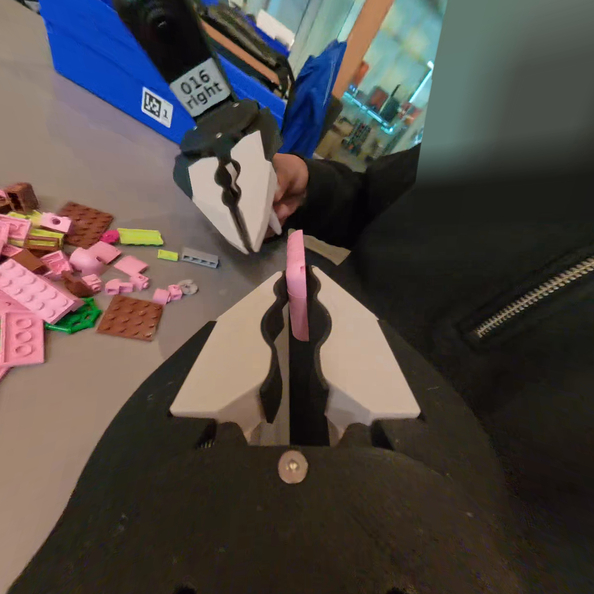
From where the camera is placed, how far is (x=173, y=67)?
18.0 cm

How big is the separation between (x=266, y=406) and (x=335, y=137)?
501.1cm

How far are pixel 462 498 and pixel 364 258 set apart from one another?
0.243 meters

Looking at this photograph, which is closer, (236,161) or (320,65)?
(236,161)

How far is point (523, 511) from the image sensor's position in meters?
0.111

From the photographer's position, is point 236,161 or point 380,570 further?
point 236,161

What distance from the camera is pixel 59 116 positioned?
280 mm

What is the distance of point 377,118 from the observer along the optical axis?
178.64 inches

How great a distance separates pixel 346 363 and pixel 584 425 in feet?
0.390

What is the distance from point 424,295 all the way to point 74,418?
23.4cm

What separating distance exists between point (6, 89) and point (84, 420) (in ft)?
1.210

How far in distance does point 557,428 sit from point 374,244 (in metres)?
0.197

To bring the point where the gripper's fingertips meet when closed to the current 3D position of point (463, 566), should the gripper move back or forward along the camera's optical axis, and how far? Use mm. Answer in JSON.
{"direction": "back", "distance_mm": 114}

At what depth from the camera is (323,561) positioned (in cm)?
3.9

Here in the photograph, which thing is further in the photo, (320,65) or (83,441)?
(320,65)

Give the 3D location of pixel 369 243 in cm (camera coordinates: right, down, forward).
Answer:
(8.0, -6.0, 27.8)

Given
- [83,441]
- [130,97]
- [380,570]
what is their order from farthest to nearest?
[130,97] → [83,441] → [380,570]

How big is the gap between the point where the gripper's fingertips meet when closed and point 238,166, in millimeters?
88

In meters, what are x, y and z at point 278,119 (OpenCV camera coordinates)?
(-0.035, -0.340, 0.479)

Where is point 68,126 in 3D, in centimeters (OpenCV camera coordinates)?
(-25.3, -19.0, 27.6)

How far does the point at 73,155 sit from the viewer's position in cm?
25.1

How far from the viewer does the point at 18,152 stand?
0.718 ft

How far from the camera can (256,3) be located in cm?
476.6

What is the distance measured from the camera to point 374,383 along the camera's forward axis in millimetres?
72

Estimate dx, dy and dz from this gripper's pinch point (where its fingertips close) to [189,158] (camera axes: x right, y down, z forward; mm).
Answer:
(-86, -96, 47)

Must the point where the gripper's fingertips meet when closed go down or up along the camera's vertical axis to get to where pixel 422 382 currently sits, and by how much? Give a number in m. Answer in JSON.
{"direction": "down", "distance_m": 0.039}

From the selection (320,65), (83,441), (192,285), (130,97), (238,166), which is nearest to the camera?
(83,441)
